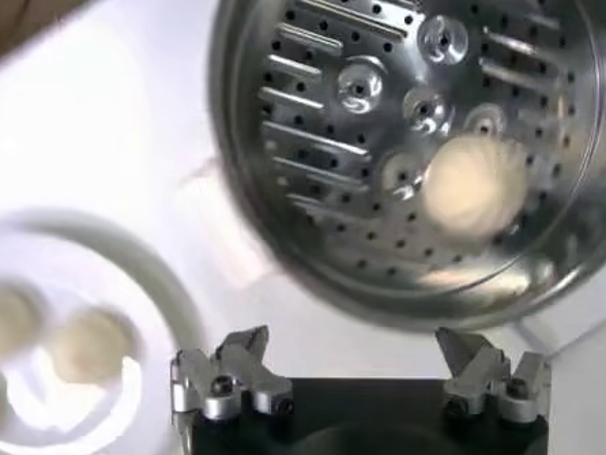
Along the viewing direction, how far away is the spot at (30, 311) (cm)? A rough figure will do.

49 cm

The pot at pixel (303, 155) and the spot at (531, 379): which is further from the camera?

the pot at pixel (303, 155)

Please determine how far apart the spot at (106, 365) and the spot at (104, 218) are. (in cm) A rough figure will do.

16 cm

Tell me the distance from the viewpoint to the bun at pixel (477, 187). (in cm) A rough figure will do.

30 cm

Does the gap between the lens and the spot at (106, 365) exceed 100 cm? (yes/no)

no

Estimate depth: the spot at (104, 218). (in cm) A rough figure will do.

49 cm

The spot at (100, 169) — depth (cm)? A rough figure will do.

48 cm

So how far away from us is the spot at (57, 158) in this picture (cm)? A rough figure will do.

48 cm

